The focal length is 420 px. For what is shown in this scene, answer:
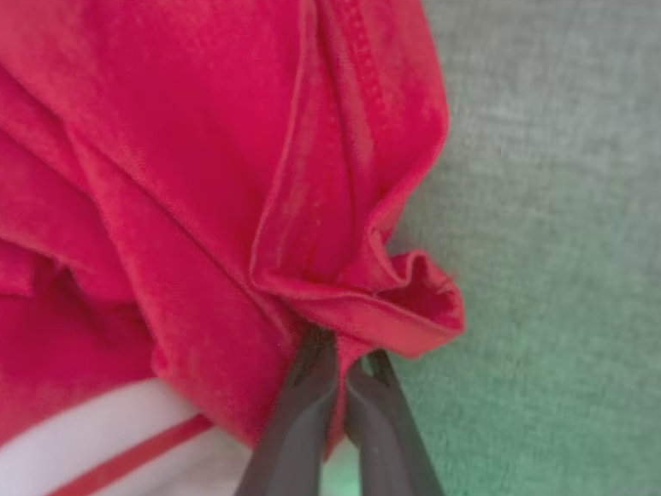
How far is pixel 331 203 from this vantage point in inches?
3.63

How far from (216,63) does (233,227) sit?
3.5 centimetres

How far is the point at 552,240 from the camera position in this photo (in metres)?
0.083

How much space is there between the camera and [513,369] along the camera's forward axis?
0.296ft

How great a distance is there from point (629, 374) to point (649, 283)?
0.78 inches

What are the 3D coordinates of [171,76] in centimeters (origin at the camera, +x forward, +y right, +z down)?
(9.0, -3.4, -3.7)

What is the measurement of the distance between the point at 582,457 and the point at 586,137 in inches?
2.69

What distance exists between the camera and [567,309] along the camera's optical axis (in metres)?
0.085

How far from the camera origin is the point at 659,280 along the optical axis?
8.0 centimetres

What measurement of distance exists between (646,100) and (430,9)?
43 mm

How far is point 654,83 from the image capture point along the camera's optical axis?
73 millimetres

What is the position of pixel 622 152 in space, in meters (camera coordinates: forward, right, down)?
(0.076, 0.054, -0.018)

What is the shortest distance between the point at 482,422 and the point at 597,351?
2.9 cm

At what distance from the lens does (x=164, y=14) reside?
8.6 centimetres

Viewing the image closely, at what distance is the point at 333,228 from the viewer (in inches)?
3.62

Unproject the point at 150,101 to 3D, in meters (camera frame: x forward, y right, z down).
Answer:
(0.088, -0.038, -0.031)

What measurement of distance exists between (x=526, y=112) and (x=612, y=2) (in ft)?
0.076

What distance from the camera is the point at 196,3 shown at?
8.4 cm
